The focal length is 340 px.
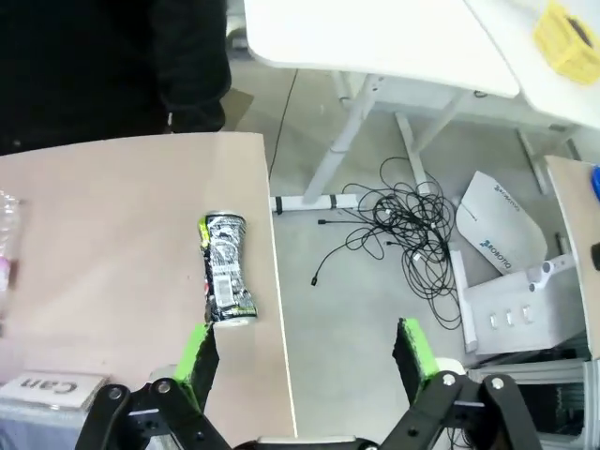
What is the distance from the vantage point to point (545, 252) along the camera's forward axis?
147.2 cm

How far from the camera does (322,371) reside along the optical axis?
3.766 feet

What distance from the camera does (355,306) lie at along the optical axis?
1.258 m

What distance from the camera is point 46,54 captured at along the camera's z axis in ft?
0.841

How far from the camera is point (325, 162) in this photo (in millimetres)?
1009

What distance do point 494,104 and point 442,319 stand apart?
1.265 m

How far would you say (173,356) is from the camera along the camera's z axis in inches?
12.45

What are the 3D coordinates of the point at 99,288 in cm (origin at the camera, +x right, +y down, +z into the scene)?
(-22.0, 6.2, 32.1)

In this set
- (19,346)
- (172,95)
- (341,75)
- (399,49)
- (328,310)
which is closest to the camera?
(19,346)

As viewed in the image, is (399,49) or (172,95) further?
(399,49)

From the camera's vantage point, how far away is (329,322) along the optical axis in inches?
47.82

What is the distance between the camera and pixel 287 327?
1174mm

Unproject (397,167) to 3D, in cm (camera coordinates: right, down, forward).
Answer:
(45.5, -30.2, 151.1)

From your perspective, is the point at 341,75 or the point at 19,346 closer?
the point at 19,346

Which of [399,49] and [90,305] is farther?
[399,49]

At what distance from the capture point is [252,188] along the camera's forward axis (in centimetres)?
39.5

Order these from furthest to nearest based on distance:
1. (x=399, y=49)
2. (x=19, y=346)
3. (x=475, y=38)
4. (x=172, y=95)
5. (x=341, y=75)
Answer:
(x=341, y=75)
(x=475, y=38)
(x=399, y=49)
(x=172, y=95)
(x=19, y=346)

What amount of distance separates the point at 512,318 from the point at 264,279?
1.141m

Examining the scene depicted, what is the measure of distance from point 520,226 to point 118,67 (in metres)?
1.792

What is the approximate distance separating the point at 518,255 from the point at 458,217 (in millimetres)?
389

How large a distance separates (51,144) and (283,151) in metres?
1.086

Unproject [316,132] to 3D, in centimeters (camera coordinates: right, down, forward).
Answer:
(7.2, -44.6, 146.8)

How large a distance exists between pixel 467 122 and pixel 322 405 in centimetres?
168.3
